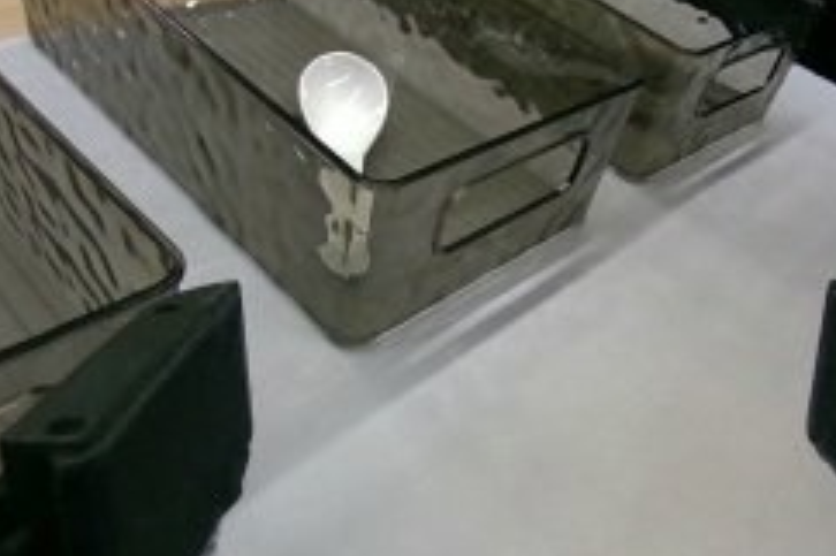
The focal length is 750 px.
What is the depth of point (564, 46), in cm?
33.2
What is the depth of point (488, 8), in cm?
35.4
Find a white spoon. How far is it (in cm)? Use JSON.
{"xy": [343, 88], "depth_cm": 35.8}
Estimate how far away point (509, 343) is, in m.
0.290
